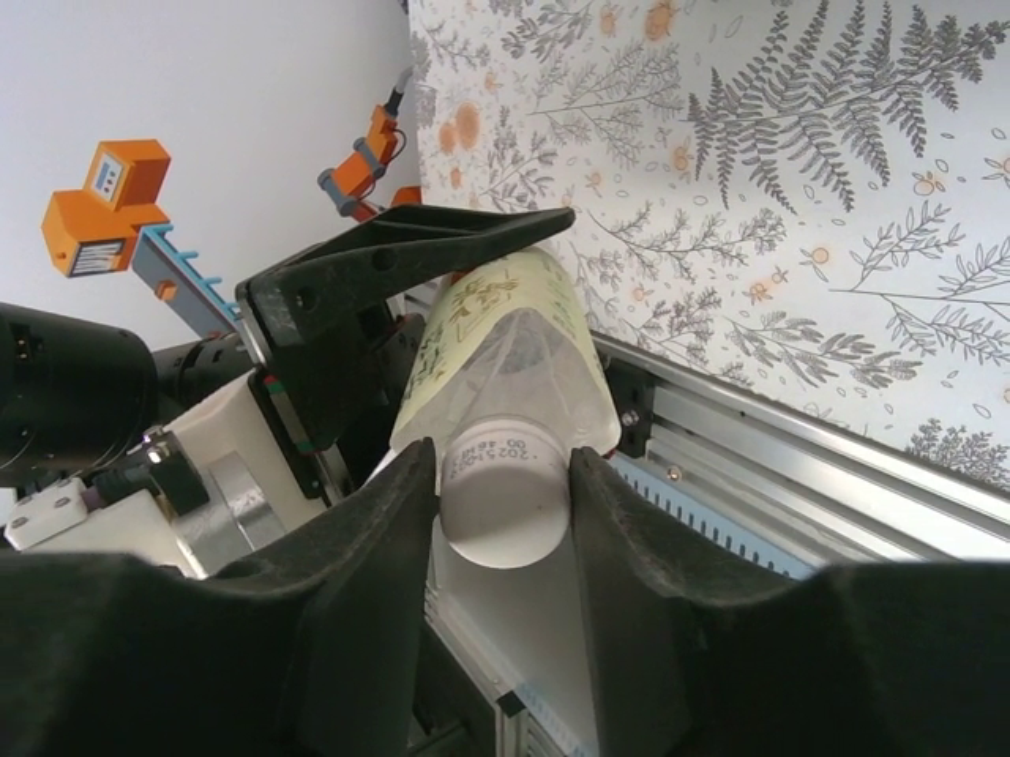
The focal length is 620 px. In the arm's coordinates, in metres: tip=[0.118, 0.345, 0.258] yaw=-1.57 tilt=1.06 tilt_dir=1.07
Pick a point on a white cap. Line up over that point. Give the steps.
White cap: at (502, 508)
Spot straight below the gripper: (977, 294)
Offset right in the image ≈ 0.016 m (measured parallel to the ground, though from here the point appears left of the landing spot)
Offset up in the image ≈ -0.001 m
Image right, in the arm's axes = (cos(yaw), sin(yaw)) = (cos(-1.57), sin(-1.57)) = (0.001, -1.000)
Image up, in the arm's axes = (-sin(yaw), cos(yaw)) = (1.000, 0.001)
Move = offset right × image right + offset up × image up = 0.016 × (0.001, -1.000) + (-0.001) × (1.000, 0.001) = (-0.001, -0.016) m
Target = tip + move = (0.118, 0.345) + (-0.001, -0.016) = (0.117, 0.329) m
Length of the move = √((-0.001)² + (-0.016)²) = 0.016 m
Lined up before moving (within 0.02 m)? 0.016 < 0.02, so yes
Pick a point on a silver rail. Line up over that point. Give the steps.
Silver rail: at (789, 458)
Spot straight below the gripper: (977, 294)
Offset right in the image ≈ -0.065 m
Offset up in the image ≈ -0.118 m
Image right, in the arm's axes = (cos(yaw), sin(yaw)) = (cos(-1.57), sin(-1.57)) = (0.001, -1.000)
Image up, in the arm's axes = (-sin(yaw), cos(yaw)) = (1.000, 0.001)
Move = offset right × image right + offset up × image up = -0.065 × (0.001, -1.000) + (-0.118) × (1.000, 0.001) = (-0.118, 0.065) m
Target = tip + move = (0.118, 0.345) + (-0.118, 0.065) = (0.000, 0.410) m
Length of the move = √((-0.118)² + 0.065²) = 0.135 m
Lined up before moving (within 0.02 m)? 0.135 ≥ 0.02, so no
